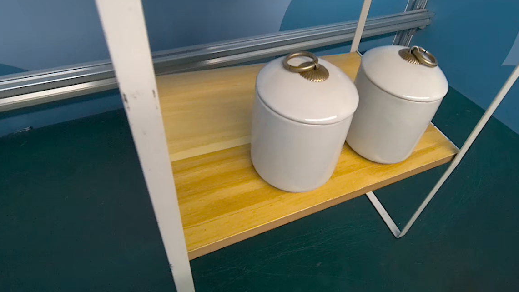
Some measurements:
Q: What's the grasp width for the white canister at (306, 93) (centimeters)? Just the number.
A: 6.7
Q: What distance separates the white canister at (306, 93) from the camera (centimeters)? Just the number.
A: 19.7
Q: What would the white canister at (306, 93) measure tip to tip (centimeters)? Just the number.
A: 9.4
